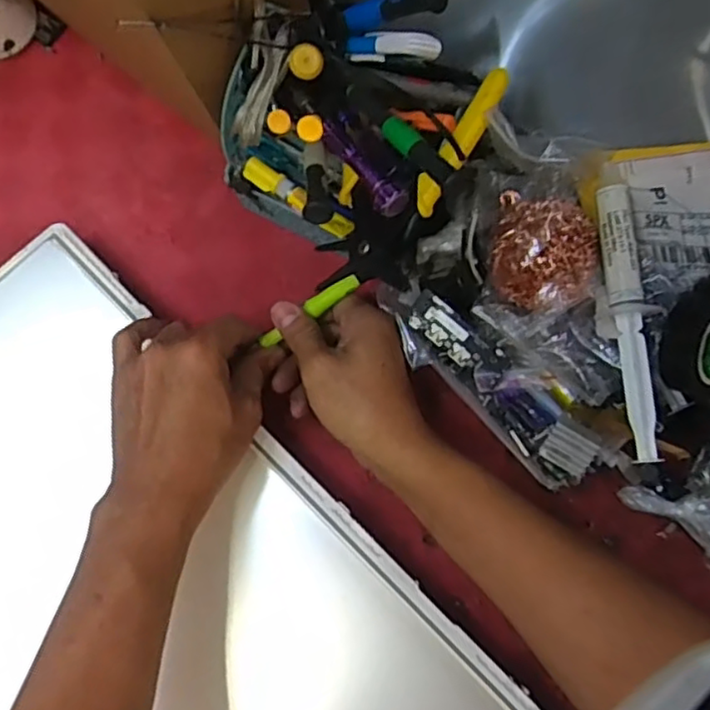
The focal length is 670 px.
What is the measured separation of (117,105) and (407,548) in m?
0.386

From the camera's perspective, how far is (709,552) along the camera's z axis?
0.402 meters

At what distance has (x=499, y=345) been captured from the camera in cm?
38.4

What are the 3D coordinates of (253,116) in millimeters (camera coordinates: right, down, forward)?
(-58, -137, 381)

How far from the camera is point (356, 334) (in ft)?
1.298

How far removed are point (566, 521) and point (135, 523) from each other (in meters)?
0.259

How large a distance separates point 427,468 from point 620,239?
161 millimetres

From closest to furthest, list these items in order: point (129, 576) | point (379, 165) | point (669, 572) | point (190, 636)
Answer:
point (129, 576)
point (379, 165)
point (669, 572)
point (190, 636)

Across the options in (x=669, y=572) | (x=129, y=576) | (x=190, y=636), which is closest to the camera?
(x=129, y=576)

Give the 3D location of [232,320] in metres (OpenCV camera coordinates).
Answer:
(-0.072, -0.021, 0.399)

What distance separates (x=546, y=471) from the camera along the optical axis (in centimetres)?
39.0

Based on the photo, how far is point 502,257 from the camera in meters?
0.357

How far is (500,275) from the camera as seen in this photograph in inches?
14.21

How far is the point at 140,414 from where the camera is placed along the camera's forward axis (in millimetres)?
364

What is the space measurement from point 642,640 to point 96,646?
266 millimetres

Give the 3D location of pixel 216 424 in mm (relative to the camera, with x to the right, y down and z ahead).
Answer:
(-74, 37, 364)

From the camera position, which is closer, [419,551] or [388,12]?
[388,12]

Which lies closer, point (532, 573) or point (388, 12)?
point (388, 12)

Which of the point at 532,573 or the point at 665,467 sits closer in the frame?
the point at 532,573

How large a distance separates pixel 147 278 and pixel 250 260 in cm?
7.4

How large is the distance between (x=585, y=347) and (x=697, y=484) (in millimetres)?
122

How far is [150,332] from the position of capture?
0.416 metres

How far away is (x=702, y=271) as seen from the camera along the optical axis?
35.3 centimetres
